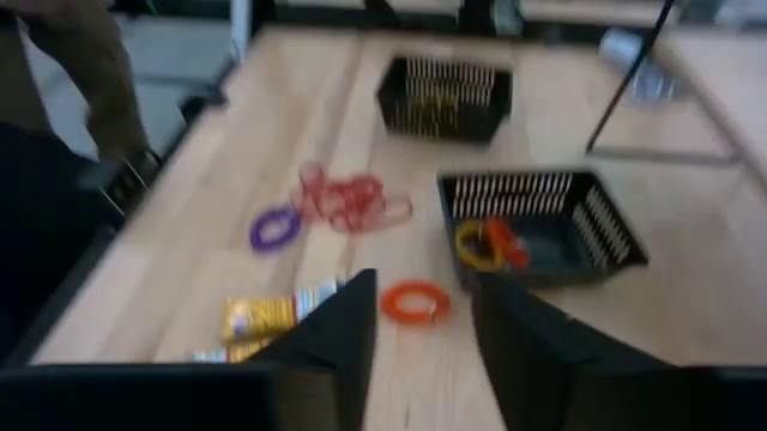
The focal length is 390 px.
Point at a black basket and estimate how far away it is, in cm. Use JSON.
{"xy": [470, 91], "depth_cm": 51.2}
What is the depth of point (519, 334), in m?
0.07
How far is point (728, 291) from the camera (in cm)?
34.8
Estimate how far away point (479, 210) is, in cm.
38.9
